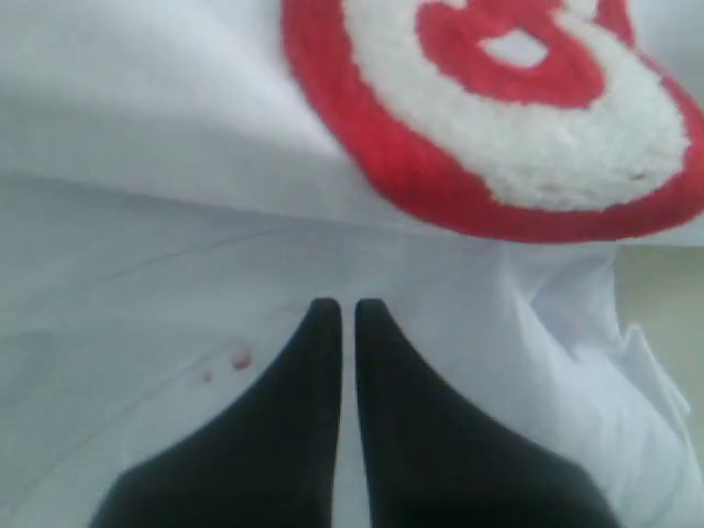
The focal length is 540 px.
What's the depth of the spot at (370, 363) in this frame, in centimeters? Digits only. 9.1
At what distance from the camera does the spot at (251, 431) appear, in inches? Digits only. 2.7
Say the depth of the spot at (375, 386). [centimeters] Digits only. 8.4
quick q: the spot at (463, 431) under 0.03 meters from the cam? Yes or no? No.
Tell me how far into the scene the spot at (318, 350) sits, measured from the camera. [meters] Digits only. 0.096
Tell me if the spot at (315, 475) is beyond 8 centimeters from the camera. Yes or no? No.
